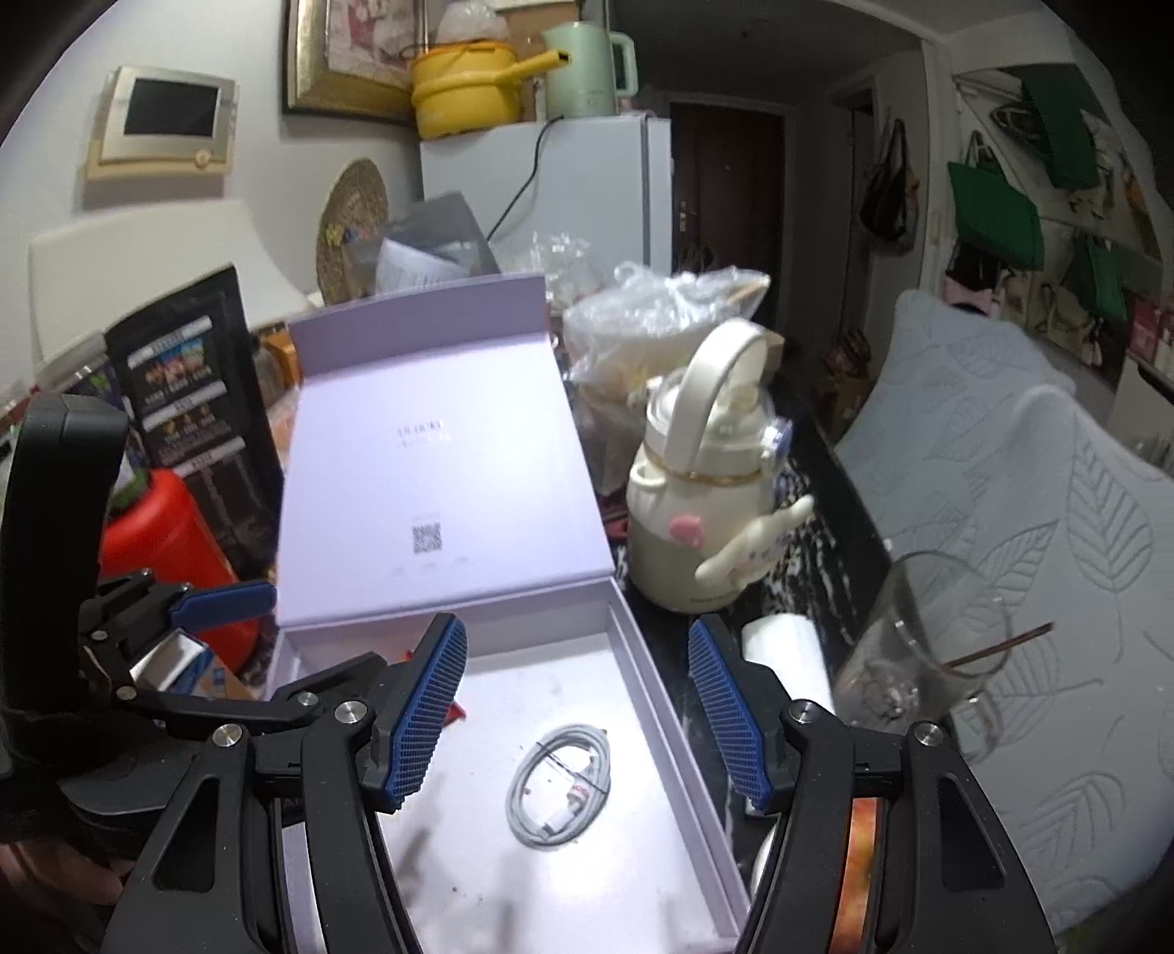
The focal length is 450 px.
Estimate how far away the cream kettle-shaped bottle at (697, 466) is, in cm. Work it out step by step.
Actual size ≈ 9.1 cm
Edges: (631, 466), (784, 467)
Size in the image = √((784 − 631)² + (467 − 466)²) = 153 px
Depth = focal length × actual size ÷ size in the image = 450 × 9.1 ÷ 153 = 26.8 cm
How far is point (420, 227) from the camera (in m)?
0.42
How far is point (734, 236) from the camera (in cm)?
296.4
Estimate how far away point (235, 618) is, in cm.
16.0
